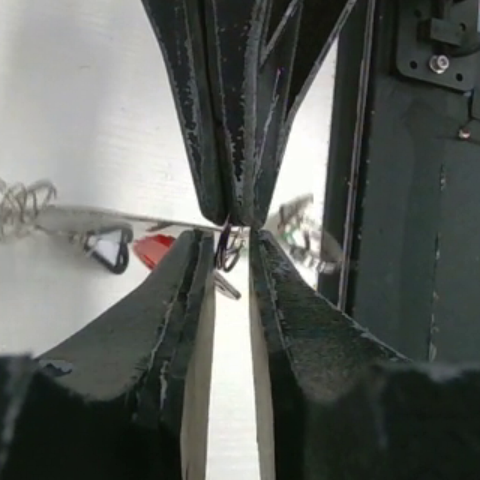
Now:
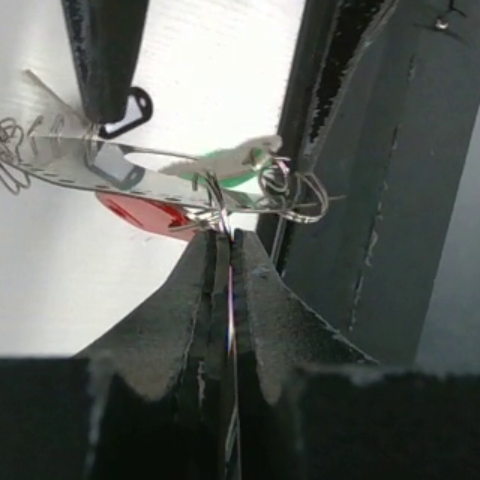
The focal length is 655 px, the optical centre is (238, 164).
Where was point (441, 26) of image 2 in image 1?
[464, 135]
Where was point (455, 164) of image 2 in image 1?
out of view
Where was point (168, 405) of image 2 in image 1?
on the gripper
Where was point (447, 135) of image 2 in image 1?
out of view
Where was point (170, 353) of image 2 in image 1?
on the gripper
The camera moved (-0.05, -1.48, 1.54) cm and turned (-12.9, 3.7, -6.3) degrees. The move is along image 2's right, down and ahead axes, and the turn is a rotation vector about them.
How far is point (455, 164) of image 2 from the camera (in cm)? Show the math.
Match in image 1: out of view, so can't triangulate
Depth by eye ≈ 48.4 cm
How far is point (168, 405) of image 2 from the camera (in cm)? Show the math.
Match in image 1: it moves with the camera, so can't triangulate
Depth by eye ≈ 4.3 cm
